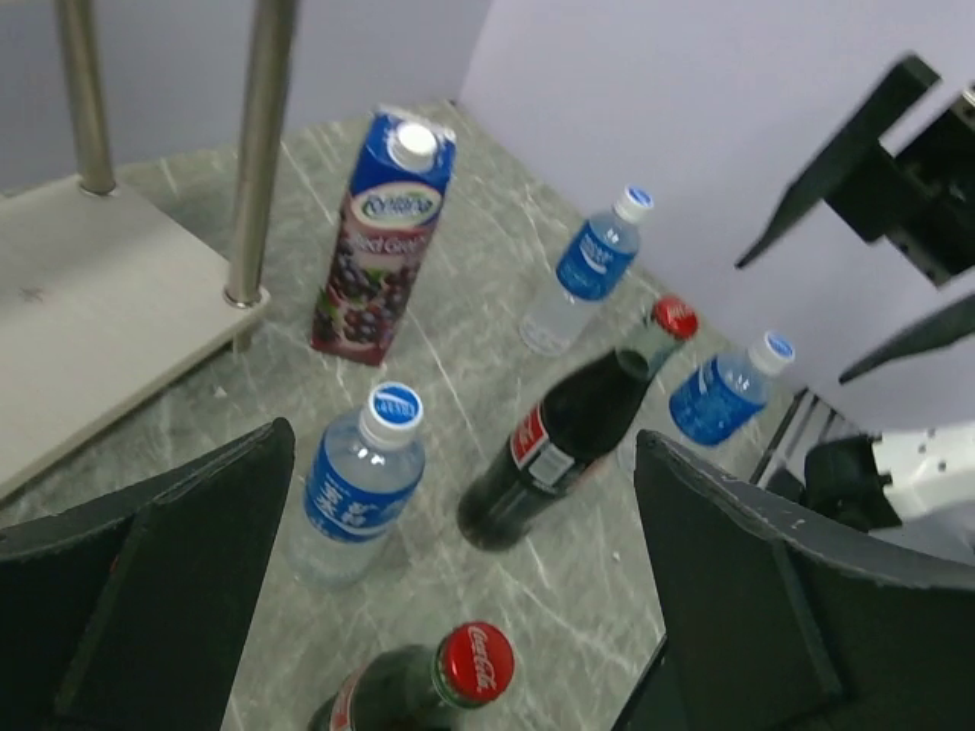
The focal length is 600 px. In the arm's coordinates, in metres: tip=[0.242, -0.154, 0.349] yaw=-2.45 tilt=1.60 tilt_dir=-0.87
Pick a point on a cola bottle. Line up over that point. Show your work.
Cola bottle: pixel (576, 425)
Where the gripper would land: (298, 713)
Gap right in the image ≈ 0.121 m
Gap up in the image ≈ 0.137 m
Image right, in the arm's axes = (cos(yaw), sin(yaw)) = (cos(-2.45), sin(-2.45)) = (-0.770, -0.638)
Image up, in the arm's axes = (-sin(yaw), cos(yaw)) = (0.638, -0.770)
Move = gap right * image right + gap up * image up = 0.121 * (-0.770, -0.638) + 0.137 * (0.638, -0.770) = (-0.006, -0.183) m
Goal = tip + move = (0.242, -0.154) + (-0.006, -0.183) = (0.236, -0.337) m
Length of the move = sqrt((-0.006)^2 + (-0.183)^2) = 0.183 m
Lined up before moving (within 0.02 m)? 0.183 >= 0.02, so no
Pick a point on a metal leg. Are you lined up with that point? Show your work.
Metal leg: pixel (265, 107)
Where the gripper would land: (298, 713)
Gap right in the image ≈ -0.108 m
Gap up in the image ≈ 0.269 m
Image right, in the arm's axes = (cos(yaw), sin(yaw)) = (cos(-2.45), sin(-2.45)) = (-0.770, -0.638)
Image up, in the arm's axes = (-sin(yaw), cos(yaw)) = (0.638, -0.770)
Move = gap right * image right + gap up * image up = -0.108 * (-0.770, -0.638) + 0.269 * (0.638, -0.770) = (0.255, -0.138) m
Goal = tip + move = (0.242, -0.154) + (0.255, -0.138) = (0.497, -0.292) m
Length of the move = sqrt(0.255^2 + (-0.138)^2) = 0.290 m
Lined up (within 0.02 m)? 0.290 >= 0.02, so no
